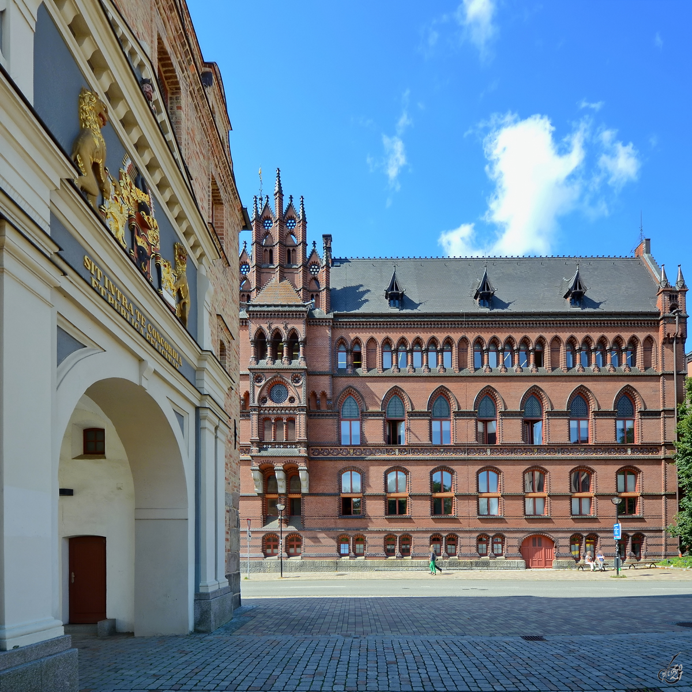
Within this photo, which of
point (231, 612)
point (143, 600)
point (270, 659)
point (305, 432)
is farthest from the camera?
point (305, 432)

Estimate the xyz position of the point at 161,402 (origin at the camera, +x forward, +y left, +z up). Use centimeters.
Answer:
(1230, 331, -101)

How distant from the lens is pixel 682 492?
1638 inches

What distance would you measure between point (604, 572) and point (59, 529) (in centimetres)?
3155

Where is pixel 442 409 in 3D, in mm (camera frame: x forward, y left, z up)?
(41938, -5878, -3866)

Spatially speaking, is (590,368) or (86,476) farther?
(590,368)

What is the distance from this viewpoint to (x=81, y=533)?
14.2 metres

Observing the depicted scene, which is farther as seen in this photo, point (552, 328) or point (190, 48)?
point (552, 328)

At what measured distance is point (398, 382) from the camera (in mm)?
41750

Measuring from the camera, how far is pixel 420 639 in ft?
43.1

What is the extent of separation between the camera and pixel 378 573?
124ft

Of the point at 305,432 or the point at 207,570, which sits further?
the point at 305,432

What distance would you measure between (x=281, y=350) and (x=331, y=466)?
7636 mm

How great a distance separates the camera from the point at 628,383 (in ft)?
138

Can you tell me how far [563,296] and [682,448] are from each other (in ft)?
38.0

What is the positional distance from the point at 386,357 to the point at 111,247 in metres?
33.6

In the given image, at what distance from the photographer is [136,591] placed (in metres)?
13.5

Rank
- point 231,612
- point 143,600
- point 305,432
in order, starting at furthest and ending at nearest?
point 305,432 → point 231,612 → point 143,600

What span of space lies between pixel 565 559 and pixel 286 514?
16676 mm

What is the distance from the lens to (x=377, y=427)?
136ft

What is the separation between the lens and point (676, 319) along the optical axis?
4203 centimetres

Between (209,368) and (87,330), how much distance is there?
732 centimetres

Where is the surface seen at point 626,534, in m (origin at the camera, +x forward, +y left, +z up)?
(40.91, -16.75, -11.28)
